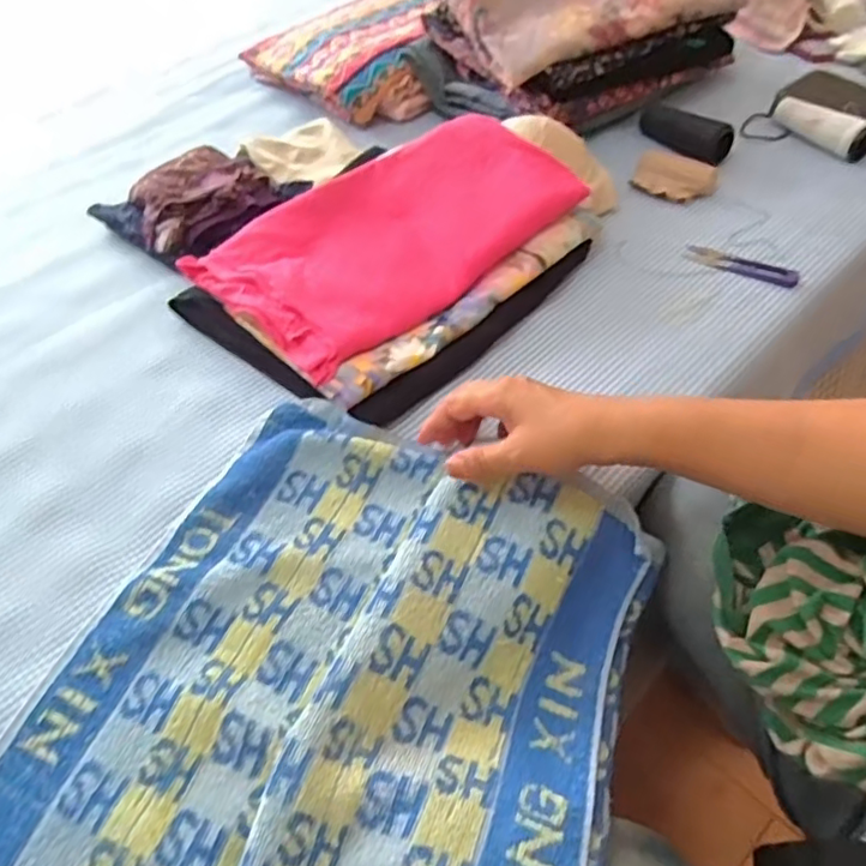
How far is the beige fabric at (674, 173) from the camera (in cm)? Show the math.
Edges: (636, 166), (714, 191)
Actual size ≈ 8.5 cm
Apparent size = √((714 - 636)² + (191 - 166)²) = 82 px
Focal length ≈ 670 px
Distance = focal length · actual size / apparent size = 670 · 8.5 / 82 = 69.5 cm
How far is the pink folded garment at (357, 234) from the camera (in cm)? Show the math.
Edges: (255, 328), (558, 161)
Actual size ≈ 31.2 cm
Apparent size = √((558 - 255)² + (328 - 161)²) = 346 px
Distance = focal length · actual size / apparent size = 670 · 31.2 / 346 = 60.4 cm
